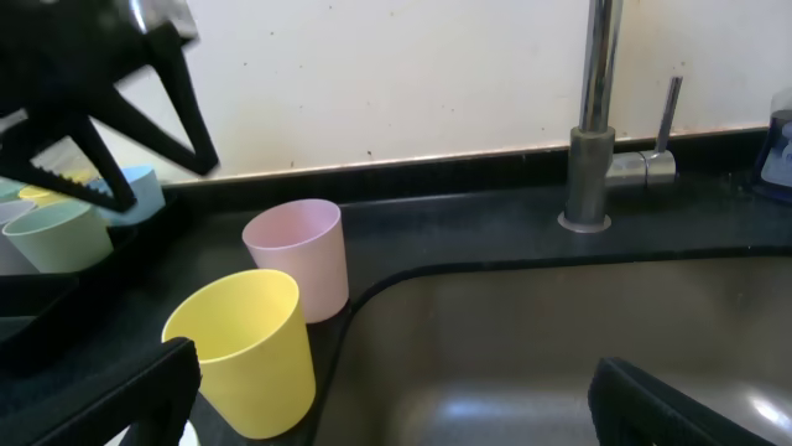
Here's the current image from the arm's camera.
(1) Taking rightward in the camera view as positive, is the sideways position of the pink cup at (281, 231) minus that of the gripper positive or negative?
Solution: Negative.
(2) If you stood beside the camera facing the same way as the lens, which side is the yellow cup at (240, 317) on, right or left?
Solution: Left.
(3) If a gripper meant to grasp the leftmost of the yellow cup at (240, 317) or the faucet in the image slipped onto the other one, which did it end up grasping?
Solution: The faucet.
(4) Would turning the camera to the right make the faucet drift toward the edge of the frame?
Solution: No.
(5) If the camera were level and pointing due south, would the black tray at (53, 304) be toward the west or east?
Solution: East.
